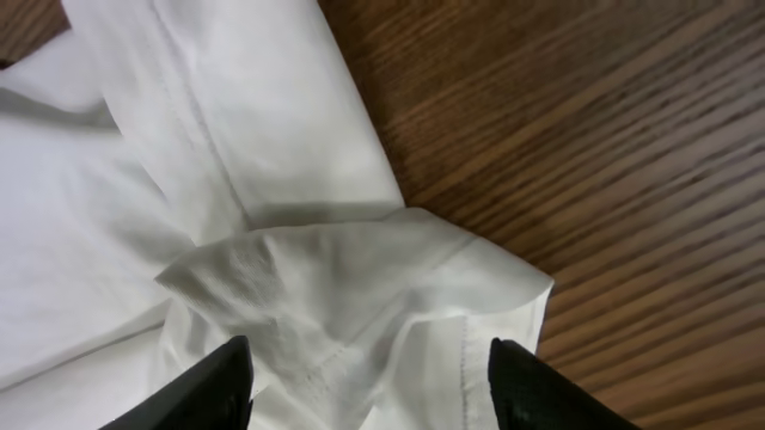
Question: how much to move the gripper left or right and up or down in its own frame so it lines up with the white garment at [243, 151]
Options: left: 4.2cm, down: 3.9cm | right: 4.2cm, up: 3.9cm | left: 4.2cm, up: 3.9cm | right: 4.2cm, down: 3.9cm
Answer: left: 4.2cm, up: 3.9cm

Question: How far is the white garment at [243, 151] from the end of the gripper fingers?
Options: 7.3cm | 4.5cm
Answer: 7.3cm

